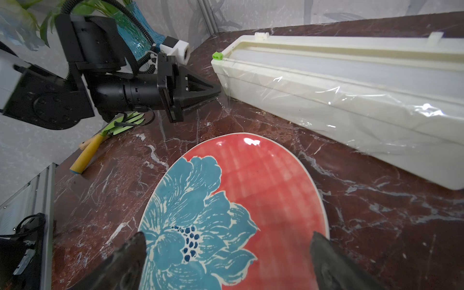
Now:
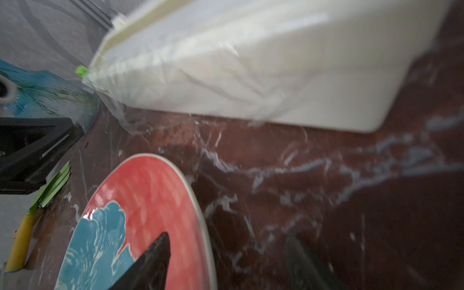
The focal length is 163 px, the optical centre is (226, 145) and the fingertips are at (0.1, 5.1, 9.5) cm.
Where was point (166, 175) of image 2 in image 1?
[278, 156]
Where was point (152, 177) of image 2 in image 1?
[260, 153]
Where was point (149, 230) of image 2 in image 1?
[247, 188]
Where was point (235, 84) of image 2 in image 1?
[381, 125]
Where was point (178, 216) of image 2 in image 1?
[285, 187]
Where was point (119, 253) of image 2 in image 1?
[213, 194]
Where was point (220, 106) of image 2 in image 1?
[339, 130]
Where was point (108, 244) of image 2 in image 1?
[199, 185]
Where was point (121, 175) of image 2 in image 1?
[225, 141]
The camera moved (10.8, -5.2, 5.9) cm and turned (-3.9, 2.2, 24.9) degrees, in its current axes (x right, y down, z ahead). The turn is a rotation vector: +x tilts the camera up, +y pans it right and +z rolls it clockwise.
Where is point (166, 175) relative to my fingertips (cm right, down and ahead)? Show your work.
Same point in image 1: (278, 156)
Lens distortion: small
Corrected for the turn = (278, 156) rotated by (3.9, -2.2, -24.9) degrees = (269, 124)
Parallax in x = 269 − 166 = 103 px
Pixels from centre = 269 − 226 = 43 px
Depth = (focal length × move right − pixels from centre × move ahead) ÷ parallax = (163 × 10.8 − 43 × 5.9) ÷ 103 = (1760.4 − 253.7) ÷ 103 = 1506.7 ÷ 103 = 14.6 cm
Right of the camera ≈ -5.4 cm
Down from the camera ≈ 2.5 cm
Offset = (right, down, depth) − fingertips = (-5.4, 2.5, 14.6) − (0.1, 5.1, 9.5) = (-5.5, -2.6, 5.1) cm
Is that point where the fingertips would close? no
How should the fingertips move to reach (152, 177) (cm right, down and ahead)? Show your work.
Same point in image 1: (260, 153)
Lens distortion: small
Corrected for the turn = (260, 153) rotated by (3.9, -2.2, -24.9) degrees = (252, 129)
Parallax in x = 252 − 152 = 100 px
Pixels from centre = 252 − 226 = 26 px
Depth = (focal length × move right − pixels from centre × move ahead) ÷ parallax = (163 × 10.8 − 26 × 5.9) ÷ 100 = (1760.4 − 153.4) ÷ 100 = 1607 ÷ 100 = 16.1 cm
Right of the camera ≈ -7.3 cm
Down from the camera ≈ 2.9 cm
Offset = (right, down, depth) − fingertips = (-7.3, 2.9, 16.1) − (0.1, 5.1, 9.5) = (-7.4, -2.2, 6.6) cm
Is that point where the fingertips would close? no
